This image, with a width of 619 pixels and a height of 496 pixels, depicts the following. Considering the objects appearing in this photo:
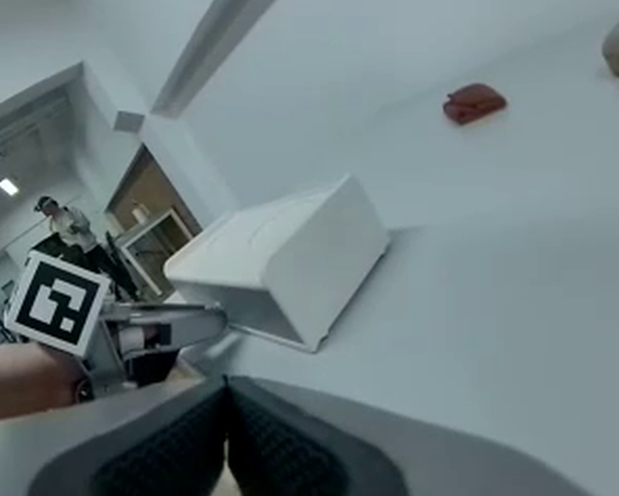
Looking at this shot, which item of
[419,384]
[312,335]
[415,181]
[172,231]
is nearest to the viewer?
[419,384]

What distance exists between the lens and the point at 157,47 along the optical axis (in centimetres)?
133.3

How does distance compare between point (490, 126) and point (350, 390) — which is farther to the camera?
point (490, 126)

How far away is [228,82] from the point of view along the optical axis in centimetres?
145.0

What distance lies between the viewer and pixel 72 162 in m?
3.984

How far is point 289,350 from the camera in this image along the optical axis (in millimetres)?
256

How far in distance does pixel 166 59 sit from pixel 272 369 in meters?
1.709

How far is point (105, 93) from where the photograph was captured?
1.628 m

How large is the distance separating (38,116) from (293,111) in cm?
344.6

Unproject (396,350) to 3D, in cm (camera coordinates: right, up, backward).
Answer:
(5.7, -6.6, -20.7)

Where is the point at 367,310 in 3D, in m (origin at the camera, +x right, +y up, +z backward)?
(0.046, -0.049, -0.254)

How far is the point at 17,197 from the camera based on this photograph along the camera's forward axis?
3521 millimetres

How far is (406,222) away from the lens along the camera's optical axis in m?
0.339

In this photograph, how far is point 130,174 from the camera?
305.0 centimetres

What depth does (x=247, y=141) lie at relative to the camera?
1.673 m

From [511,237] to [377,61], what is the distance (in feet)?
3.229

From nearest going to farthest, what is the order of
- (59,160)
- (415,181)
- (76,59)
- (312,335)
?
1. (312,335)
2. (415,181)
3. (76,59)
4. (59,160)

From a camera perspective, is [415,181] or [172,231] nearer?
[415,181]

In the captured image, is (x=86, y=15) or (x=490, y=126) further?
(x=86, y=15)

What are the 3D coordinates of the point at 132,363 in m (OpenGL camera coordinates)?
(-0.148, -0.105, -0.241)

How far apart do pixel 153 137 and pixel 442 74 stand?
5.917 feet

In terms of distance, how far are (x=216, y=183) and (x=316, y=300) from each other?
201.9 centimetres

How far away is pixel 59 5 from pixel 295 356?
268.3 centimetres
